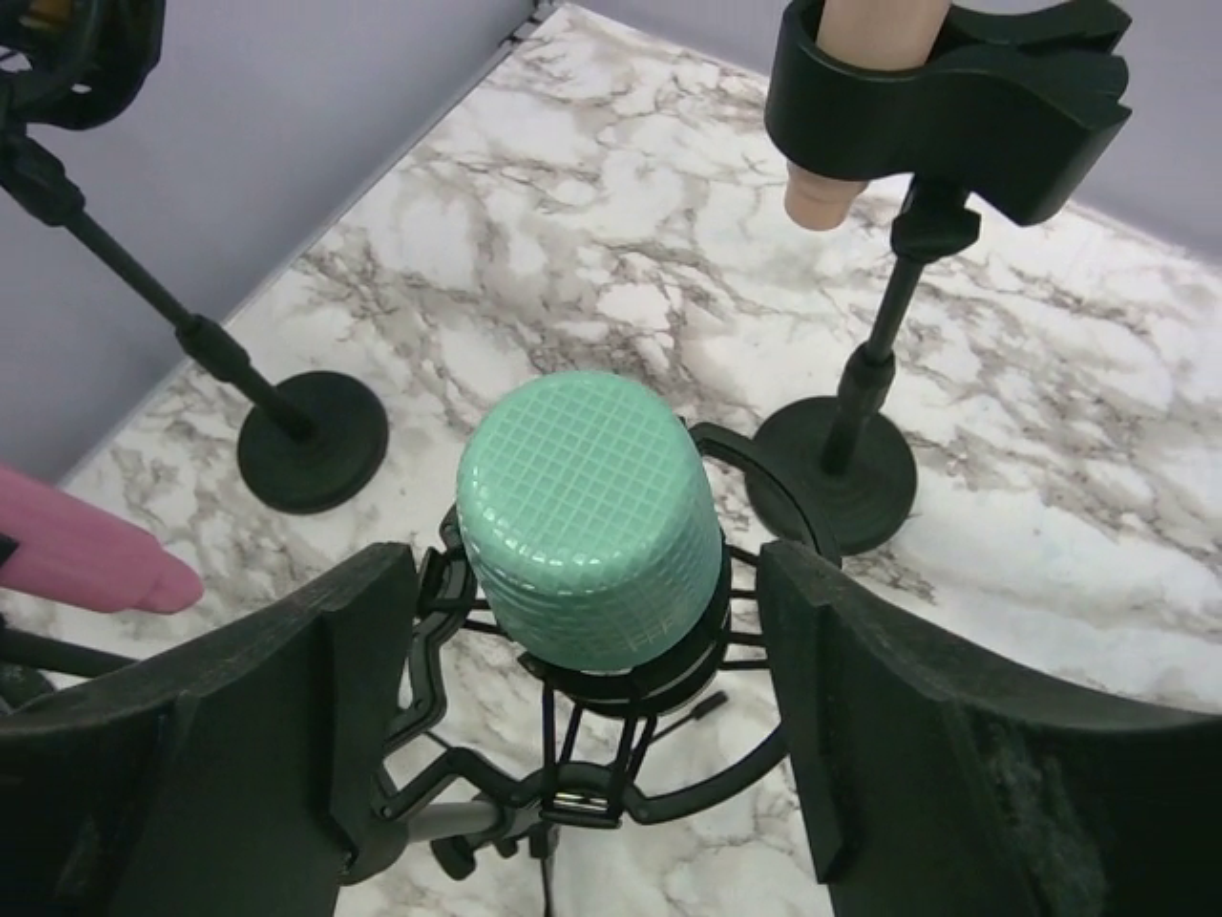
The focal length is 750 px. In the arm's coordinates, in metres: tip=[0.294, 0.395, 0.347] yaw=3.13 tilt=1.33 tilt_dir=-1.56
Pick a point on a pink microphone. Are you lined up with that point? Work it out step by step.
Pink microphone: pixel (69, 553)
Spot straight below the gripper: (585, 561)
Gap right in the picture ≈ -0.169 m
Gap up in the picture ≈ 0.030 m
Picture right, in the arm's axes = (cos(yaw), sin(yaw)) = (cos(3.13), sin(3.13)) = (-1.000, 0.012)
Picture up, in the arm's axes = (-sin(yaw), cos(yaw)) = (-0.012, -1.000)
Move = gap right × picture right + gap up × picture up = -0.169 × (-1.000, 0.012) + 0.030 × (-0.012, -1.000) = (0.169, -0.032) m
Goal = tip + move = (0.294, 0.395) + (0.169, -0.032) = (0.463, 0.363) m
Distance to move = √(0.169² + (-0.032)²) = 0.172 m
Lined up (within 0.02 m)? 0.172 ≥ 0.02, so no
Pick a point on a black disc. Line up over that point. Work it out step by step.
Black disc: pixel (308, 476)
Spot straight below the gripper: (585, 561)
Gap right in the picture ≈ -0.236 m
Gap up in the picture ≈ 0.175 m
Picture right, in the arm's axes = (cos(yaw), sin(yaw)) = (cos(3.13), sin(3.13)) = (-1.000, 0.012)
Picture up, in the arm's axes = (-sin(yaw), cos(yaw)) = (-0.012, -1.000)
Move = gap right × picture right + gap up × picture up = -0.236 × (-1.000, 0.012) + 0.175 × (-0.012, -1.000) = (0.234, -0.178) m
Goal = tip + move = (0.294, 0.395) + (0.234, -0.178) = (0.528, 0.217) m
Distance to move = √(0.234² + (-0.178)²) = 0.294 m
Lined up to begin with (within 0.02 m)? 0.294 ≥ 0.02, so no
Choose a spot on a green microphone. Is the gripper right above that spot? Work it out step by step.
Green microphone: pixel (587, 514)
Spot straight below the gripper: (585, 561)
Gap right in the picture ≈ 0.006 m
Gap up in the picture ≈ -0.008 m, ignoring height (the point only appears above the landing spot because of the viewpoint)
Picture right, in the arm's axes = (cos(yaw), sin(yaw)) = (cos(3.13), sin(3.13)) = (-1.000, 0.012)
Picture up, in the arm's axes = (-sin(yaw), cos(yaw)) = (-0.012, -1.000)
Move = gap right × picture right + gap up × picture up = 0.006 × (-1.000, 0.012) + (-0.008) × (-0.012, -1.000) = (-0.006, 0.008) m
Goal = tip + move = (0.294, 0.395) + (-0.006, 0.008) = (0.288, 0.403) m
Distance to move = √((-0.006)² + 0.008²) = 0.010 m
Lined up (within 0.02 m)? 0.010 < 0.02, so yes
